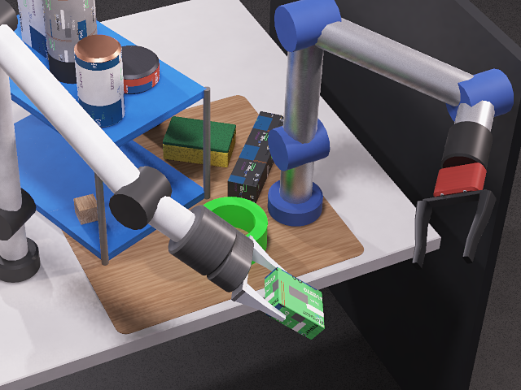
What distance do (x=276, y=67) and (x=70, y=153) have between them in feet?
1.46

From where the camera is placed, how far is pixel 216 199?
1.96 m

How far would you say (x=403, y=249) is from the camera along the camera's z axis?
1960 mm

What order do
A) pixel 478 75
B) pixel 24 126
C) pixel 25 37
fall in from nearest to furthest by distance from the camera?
pixel 478 75 → pixel 25 37 → pixel 24 126

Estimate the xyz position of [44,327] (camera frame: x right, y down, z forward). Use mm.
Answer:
(-313, 191, 1817)

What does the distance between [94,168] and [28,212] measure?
0.29 meters

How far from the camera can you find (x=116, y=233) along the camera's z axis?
6.379 feet

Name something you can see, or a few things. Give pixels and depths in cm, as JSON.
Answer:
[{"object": "can", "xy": [139, 69], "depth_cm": 186.2}]

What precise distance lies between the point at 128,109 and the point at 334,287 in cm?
97.1

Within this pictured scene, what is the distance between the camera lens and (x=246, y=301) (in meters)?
1.60

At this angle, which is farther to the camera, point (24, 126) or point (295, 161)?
point (24, 126)

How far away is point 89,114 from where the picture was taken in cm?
179.5

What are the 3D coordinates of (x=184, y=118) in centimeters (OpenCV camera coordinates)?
(-12.9, -13.0, 212.5)

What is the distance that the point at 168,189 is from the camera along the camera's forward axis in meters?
1.58

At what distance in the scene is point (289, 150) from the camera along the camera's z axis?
1.89 m

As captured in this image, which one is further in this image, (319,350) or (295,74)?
(319,350)

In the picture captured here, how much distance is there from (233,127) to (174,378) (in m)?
0.65

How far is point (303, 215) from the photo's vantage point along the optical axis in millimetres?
1970
